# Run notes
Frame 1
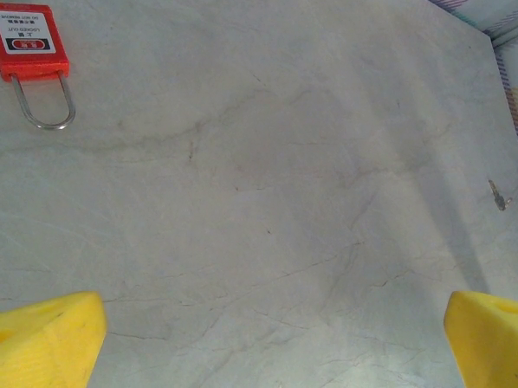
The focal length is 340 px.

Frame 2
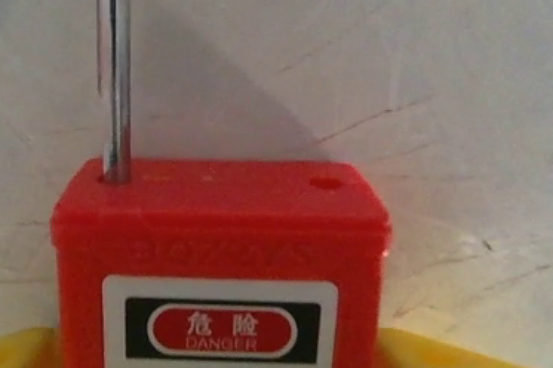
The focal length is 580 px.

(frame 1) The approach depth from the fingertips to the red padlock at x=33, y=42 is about seven inches.
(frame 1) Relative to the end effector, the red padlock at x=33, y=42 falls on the left.
